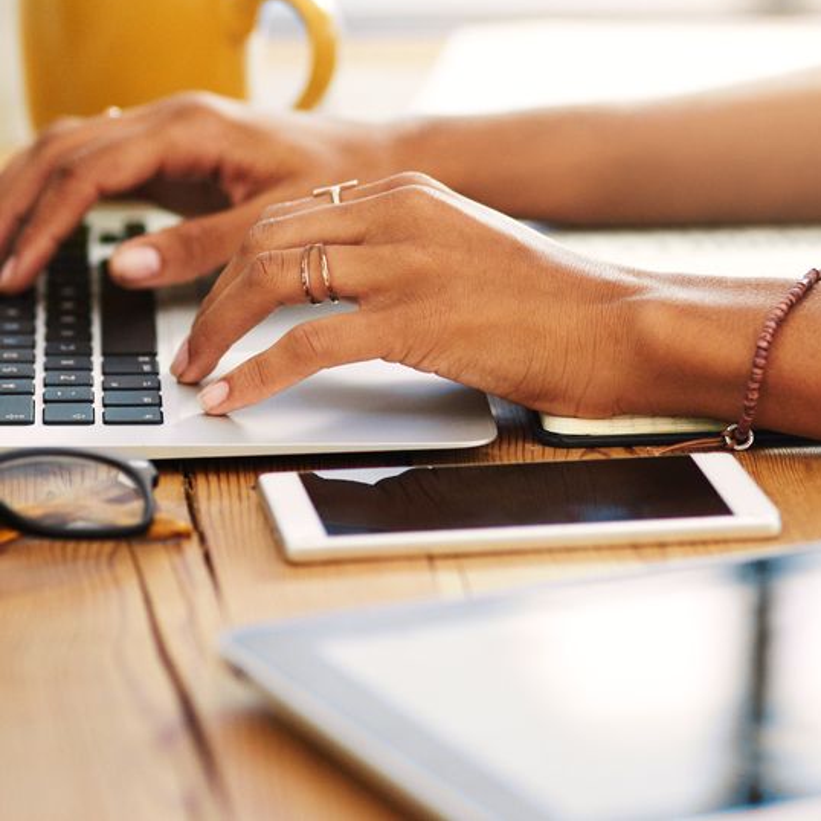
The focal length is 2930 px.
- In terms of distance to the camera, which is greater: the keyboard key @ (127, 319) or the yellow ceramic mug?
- The yellow ceramic mug.
